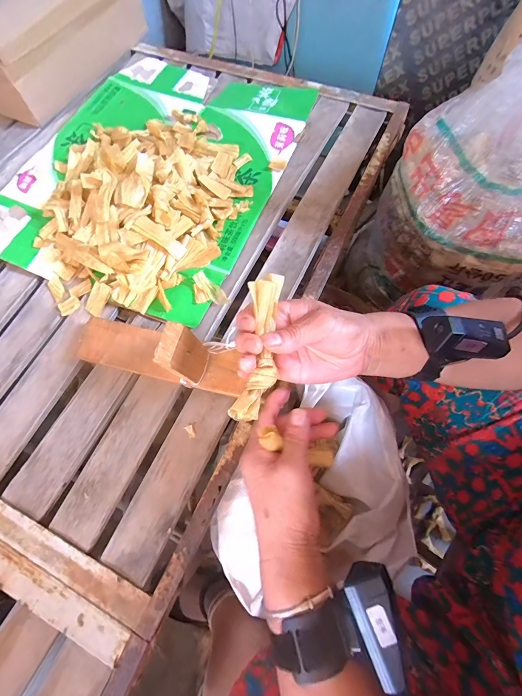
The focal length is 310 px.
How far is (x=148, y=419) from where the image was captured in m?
0.38

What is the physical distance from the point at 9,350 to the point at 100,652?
0.38 meters

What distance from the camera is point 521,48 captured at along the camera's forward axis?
311 mm

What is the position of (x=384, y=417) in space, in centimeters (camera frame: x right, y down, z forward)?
(17.6, 9.9, 44.0)

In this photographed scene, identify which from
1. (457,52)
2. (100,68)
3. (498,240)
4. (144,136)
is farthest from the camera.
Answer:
(457,52)

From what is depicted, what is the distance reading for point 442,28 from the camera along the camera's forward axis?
2.740 feet

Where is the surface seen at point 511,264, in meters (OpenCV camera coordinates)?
(0.331, -0.110, 0.406)

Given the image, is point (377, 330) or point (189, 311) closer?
point (377, 330)

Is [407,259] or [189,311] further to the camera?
[407,259]

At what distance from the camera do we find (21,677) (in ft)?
1.01

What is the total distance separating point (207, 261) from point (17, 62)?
48.8 cm

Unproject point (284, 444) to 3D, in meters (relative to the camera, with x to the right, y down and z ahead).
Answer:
(0.021, 0.086, 0.274)

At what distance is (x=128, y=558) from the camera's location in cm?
34.0

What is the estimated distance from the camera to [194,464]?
14.52 inches

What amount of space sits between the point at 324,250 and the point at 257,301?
26.0 cm

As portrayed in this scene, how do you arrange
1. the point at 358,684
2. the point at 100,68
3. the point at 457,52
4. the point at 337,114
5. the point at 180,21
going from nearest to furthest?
the point at 358,684 → the point at 337,114 → the point at 100,68 → the point at 457,52 → the point at 180,21

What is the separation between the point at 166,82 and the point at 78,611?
858 mm

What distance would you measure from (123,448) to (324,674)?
292 millimetres

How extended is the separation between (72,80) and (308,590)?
2.952 ft

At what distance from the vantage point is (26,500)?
36.3cm

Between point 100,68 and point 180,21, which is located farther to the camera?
point 180,21

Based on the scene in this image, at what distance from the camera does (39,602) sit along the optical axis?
0.33m

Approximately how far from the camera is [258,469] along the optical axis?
263 millimetres
